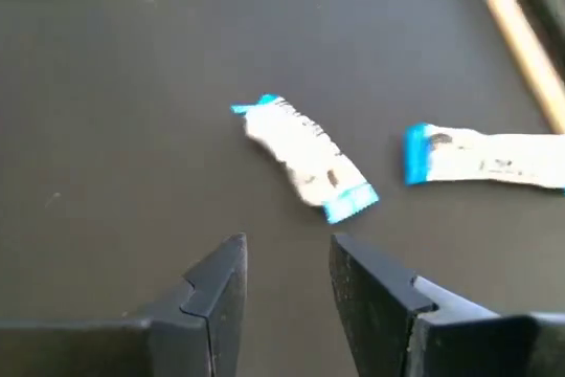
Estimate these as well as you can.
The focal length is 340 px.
Prompt: The blue-and-white candy wrapper at [332, 186] within 40 millimeters of the fingers' ends?
a) Yes
b) No
Response: b)

